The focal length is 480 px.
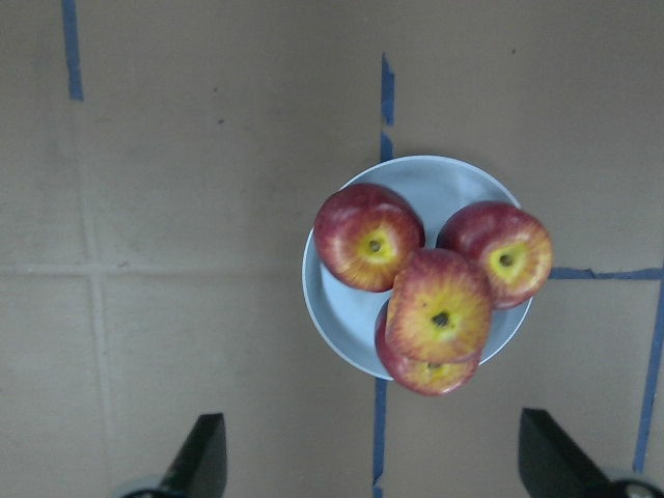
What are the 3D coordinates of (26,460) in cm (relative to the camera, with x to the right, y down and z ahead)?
(-27.4, 18.9, 41.8)

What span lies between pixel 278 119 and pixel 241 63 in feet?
0.16

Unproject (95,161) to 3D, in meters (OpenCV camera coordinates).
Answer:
(-0.186, -0.065, 0.367)

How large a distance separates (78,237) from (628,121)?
0.44 m

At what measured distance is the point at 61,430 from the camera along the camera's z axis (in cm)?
41.3

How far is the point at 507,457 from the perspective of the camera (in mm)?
425

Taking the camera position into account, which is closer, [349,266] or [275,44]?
[349,266]

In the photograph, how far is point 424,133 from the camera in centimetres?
36.7

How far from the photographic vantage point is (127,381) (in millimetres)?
404

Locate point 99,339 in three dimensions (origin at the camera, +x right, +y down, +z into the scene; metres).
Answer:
(-0.198, 0.078, 0.397)

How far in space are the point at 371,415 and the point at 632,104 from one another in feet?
1.07

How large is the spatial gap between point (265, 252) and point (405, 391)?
0.553ft

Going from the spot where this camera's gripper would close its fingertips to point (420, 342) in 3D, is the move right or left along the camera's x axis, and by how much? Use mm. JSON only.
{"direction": "right", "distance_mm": 37}

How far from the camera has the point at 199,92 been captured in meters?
0.36

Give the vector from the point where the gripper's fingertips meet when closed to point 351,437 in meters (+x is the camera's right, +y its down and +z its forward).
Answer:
(0.000, 0.107, 0.259)

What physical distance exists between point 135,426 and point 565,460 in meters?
0.39

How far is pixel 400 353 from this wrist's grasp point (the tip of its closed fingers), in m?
0.13

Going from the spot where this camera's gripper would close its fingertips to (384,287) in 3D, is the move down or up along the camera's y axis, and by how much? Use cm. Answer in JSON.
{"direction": "up", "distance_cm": 3.2}

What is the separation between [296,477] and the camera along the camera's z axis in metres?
0.43

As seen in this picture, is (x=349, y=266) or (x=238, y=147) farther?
(x=238, y=147)

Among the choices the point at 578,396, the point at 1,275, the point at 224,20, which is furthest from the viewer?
the point at 578,396

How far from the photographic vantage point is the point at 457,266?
0.28m

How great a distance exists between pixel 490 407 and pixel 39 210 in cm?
40.4

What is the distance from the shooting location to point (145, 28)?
1.144 ft

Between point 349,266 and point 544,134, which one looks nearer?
point 349,266

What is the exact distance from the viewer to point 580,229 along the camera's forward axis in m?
0.39

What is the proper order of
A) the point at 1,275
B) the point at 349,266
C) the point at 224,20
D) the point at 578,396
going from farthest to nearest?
the point at 578,396, the point at 1,275, the point at 224,20, the point at 349,266
